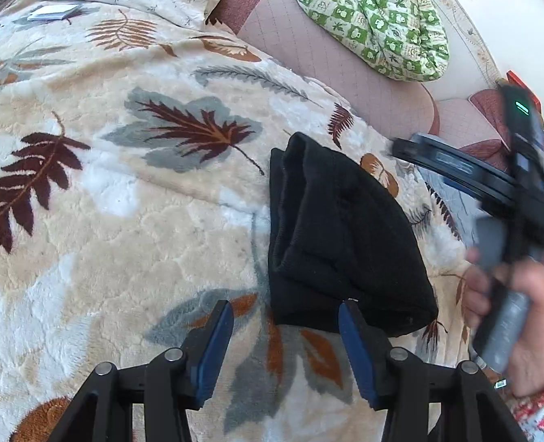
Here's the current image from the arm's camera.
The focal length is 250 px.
Quick one: depth of pixel <196, 248> (centimeters)? Number only.
15.9

How much farther into the scene does the leaf-patterned blanket at <125, 231> lie than pixel <385, 398> (centimeters)? Number only.
8.1

Give me the depth of pixel <385, 356>. Use centimeters. Number only.
6.9

Please report the distance between the lens and pixel <157, 113>. Use centimeters. Number only.
20.1

If I'm looking through this camera, how far away is pixel <474, 102> (centimeters)? Number only.
73.7

Tell me how far into the scene pixel <244, 281> sits, measured from the camera. Use centimeters. Number only.
16.6

For this image, determine the depth of pixel <197, 277>. Use centimeters. Number only.
14.9

